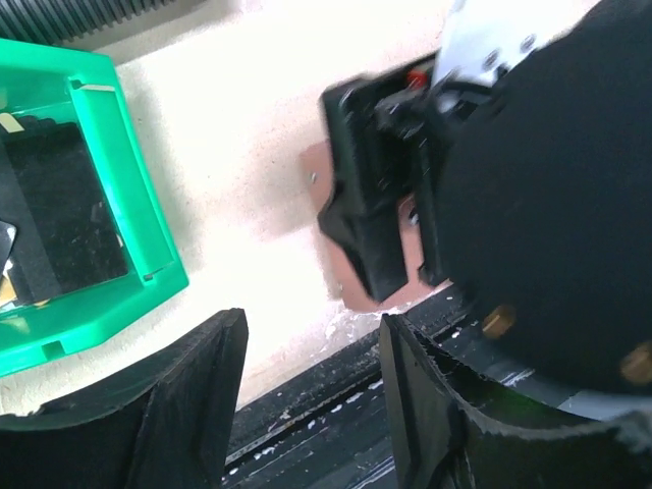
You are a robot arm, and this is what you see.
How far from the camera would you say pixel [261, 456] is in inches?
11.5
How far away does pixel [358, 437] sit from the point where this was shot in inches?
12.3
Along the viewing direction, how far away is pixel [26, 402] in inches?
9.6
How far back from the lens is pixel [219, 78] in inches?
10.2
distance from pixel [261, 456] to pixel [317, 83] in inches?
9.8
